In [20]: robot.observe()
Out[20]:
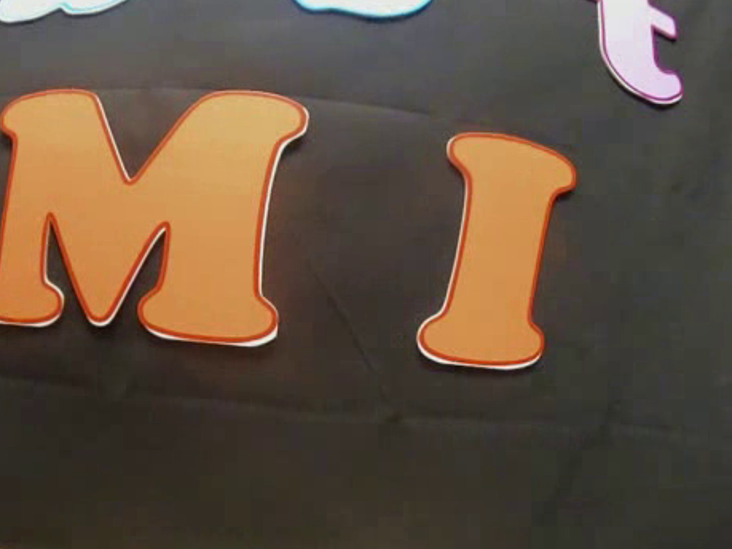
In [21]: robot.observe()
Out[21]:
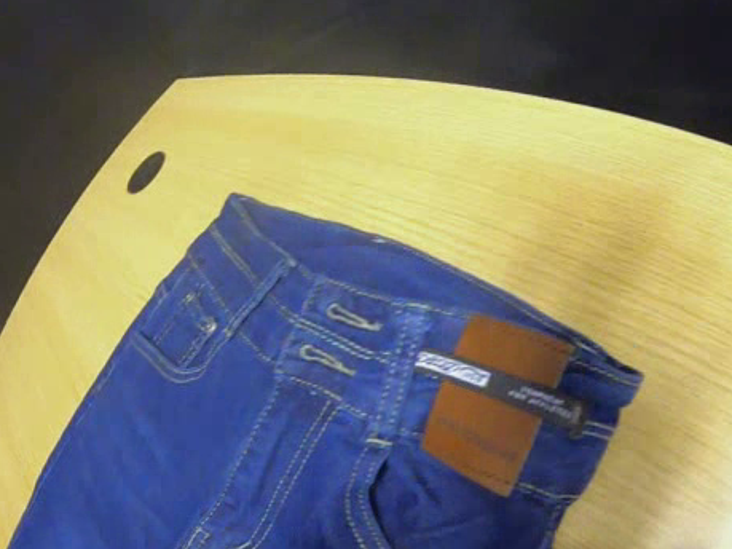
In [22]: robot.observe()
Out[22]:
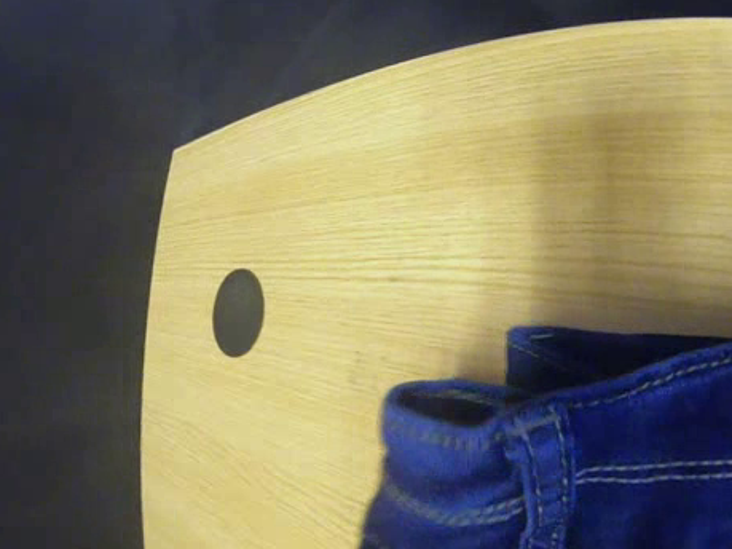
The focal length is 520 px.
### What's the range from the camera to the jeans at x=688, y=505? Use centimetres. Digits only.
10.2

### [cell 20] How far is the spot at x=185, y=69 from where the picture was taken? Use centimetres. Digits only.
52.7

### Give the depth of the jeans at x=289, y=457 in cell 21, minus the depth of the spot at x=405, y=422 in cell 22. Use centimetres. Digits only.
7.9

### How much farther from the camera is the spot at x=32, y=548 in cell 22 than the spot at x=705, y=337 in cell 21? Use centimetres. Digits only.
9.8

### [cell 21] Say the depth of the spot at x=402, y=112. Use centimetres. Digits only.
33.9

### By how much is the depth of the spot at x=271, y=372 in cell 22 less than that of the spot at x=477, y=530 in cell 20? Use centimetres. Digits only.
34.3

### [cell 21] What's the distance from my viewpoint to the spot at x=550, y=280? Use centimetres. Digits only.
22.7

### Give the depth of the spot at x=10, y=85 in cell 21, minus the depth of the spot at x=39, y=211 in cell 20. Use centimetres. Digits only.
-7.4

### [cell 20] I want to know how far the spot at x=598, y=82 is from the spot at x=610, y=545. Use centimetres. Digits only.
78.6

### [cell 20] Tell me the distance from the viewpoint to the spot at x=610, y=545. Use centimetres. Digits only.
63.0

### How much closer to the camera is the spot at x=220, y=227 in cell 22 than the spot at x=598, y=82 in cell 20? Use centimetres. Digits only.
28.1

